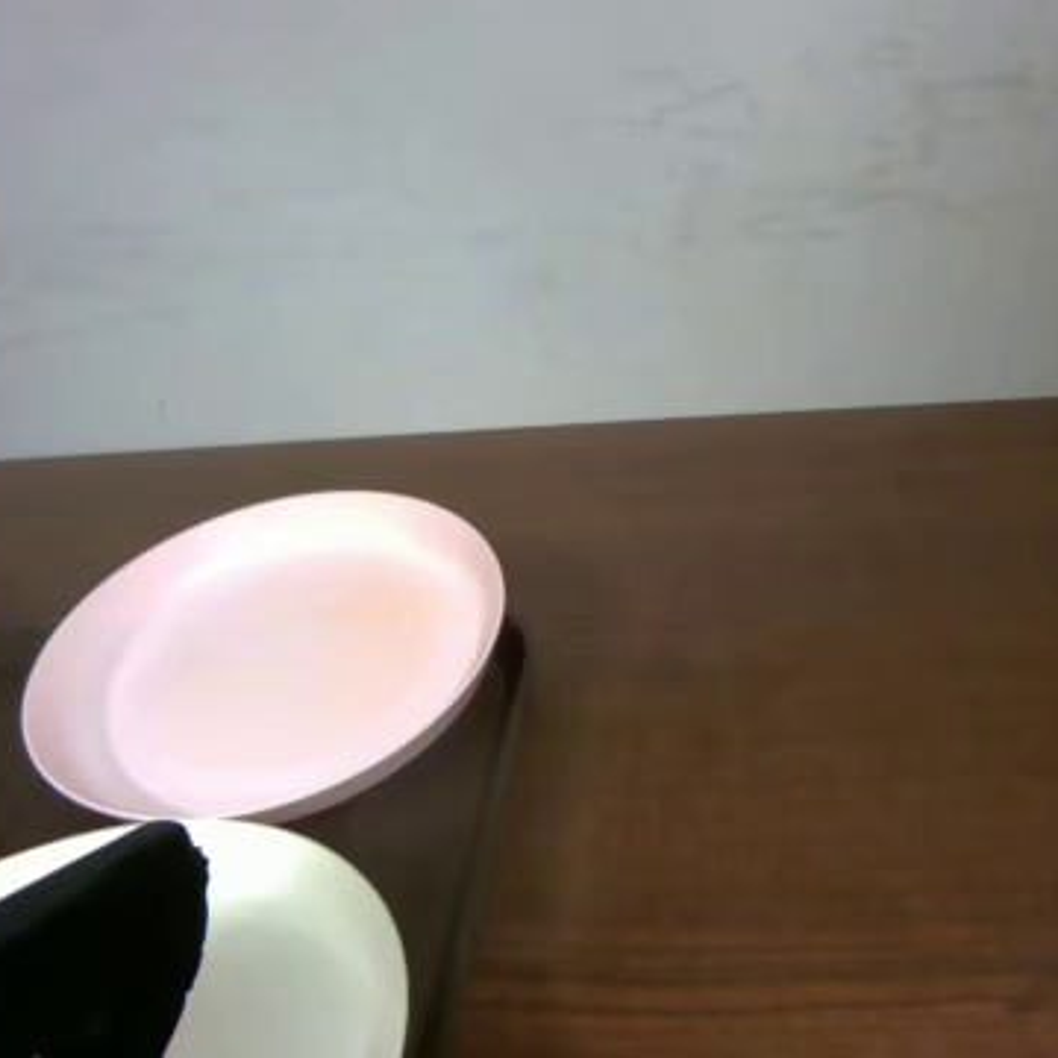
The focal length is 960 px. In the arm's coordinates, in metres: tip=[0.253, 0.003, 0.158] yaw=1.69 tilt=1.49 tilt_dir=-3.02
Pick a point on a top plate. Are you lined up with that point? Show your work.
Top plate: pixel (257, 671)
Spot straight below the gripper: below the picture
Offset right in the picture ≈ -0.180 m
Offset up in the picture ≈ 0.250 m
Picture right, in the arm's axes = (cos(yaw), sin(yaw)) = (cos(1.69), sin(1.69)) = (-0.119, 0.993)
Picture up, in the arm's axes = (-sin(yaw), cos(yaw)) = (-0.993, -0.119)
Move = offset right × picture right + offset up × picture up = -0.180 × (-0.119, 0.993) + 0.250 × (-0.993, -0.119) = (-0.227, -0.208) m
Goal = tip + move = (0.253, 0.003) + (-0.227, -0.208) = (0.026, -0.205) m
Distance to move = √((-0.227)² + (-0.208)²) = 0.308 m
Lined up (within 0.02 m)? 0.308 ≥ 0.02, so no
